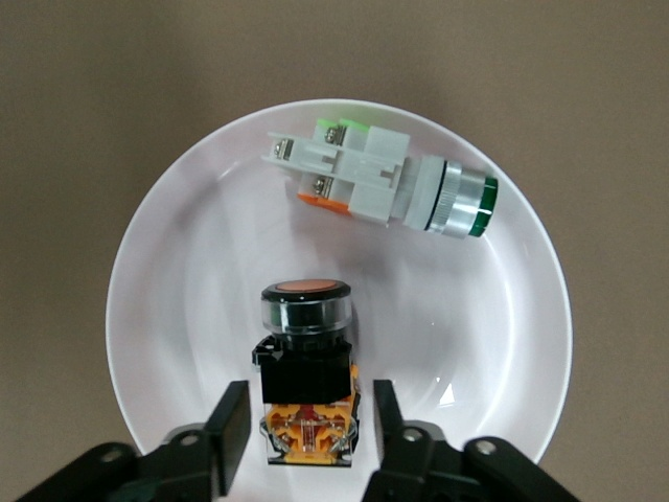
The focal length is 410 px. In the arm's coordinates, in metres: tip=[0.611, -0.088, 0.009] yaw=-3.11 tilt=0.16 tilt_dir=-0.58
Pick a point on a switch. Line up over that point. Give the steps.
Switch: pixel (305, 345)
Going straight down, the gripper lands at: (310, 399)
Offset right in the image ≈ 0.002 m
Offset up in the image ≈ 0.026 m
Image right, in the arm's axes = (cos(yaw), sin(yaw)) = (cos(-3.11), sin(-3.11)) = (-1.000, -0.032)
Image up, in the arm's axes = (-sin(yaw), cos(yaw)) = (0.032, -1.000)
Move = offset right × image right + offset up × image up = 0.002 × (-1.000, -0.032) + 0.026 × (0.032, -1.000) = (-0.001, -0.026) m
Goal = tip + move = (0.611, -0.088) + (-0.001, -0.026) = (0.610, -0.114) m
Length of the move = √((-0.001)² + (-0.026)²) = 0.026 m
Lined up already (within 0.02 m)? 0.026 ≥ 0.02, so no
